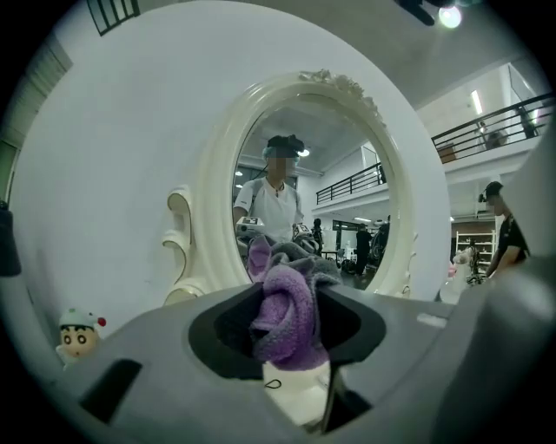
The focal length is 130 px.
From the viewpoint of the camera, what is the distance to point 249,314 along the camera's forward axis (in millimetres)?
81

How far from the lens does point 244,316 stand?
76 mm

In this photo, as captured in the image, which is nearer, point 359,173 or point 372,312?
point 372,312

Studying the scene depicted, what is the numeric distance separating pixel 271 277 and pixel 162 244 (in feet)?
0.50

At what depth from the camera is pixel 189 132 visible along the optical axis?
0.15 meters

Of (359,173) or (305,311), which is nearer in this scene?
(305,311)

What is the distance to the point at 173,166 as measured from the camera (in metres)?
0.14

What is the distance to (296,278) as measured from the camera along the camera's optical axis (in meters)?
0.09

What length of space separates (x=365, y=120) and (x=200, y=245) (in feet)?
1.69

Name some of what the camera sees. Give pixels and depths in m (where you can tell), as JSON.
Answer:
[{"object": "mirror", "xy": [304, 200]}, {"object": "cloth", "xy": [285, 318], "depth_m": 0.079}]

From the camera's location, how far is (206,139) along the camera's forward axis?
0.15 m

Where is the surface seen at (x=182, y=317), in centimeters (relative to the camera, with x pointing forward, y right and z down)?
(5.0, -5.1, 5.1)

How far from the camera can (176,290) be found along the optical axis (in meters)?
0.14

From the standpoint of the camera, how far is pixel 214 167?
0.530 ft

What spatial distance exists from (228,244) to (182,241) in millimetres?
61

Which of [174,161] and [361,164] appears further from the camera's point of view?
[361,164]

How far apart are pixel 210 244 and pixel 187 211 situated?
0.170ft

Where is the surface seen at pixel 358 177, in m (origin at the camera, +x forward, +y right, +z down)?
(4.713, 3.116, -1.770)
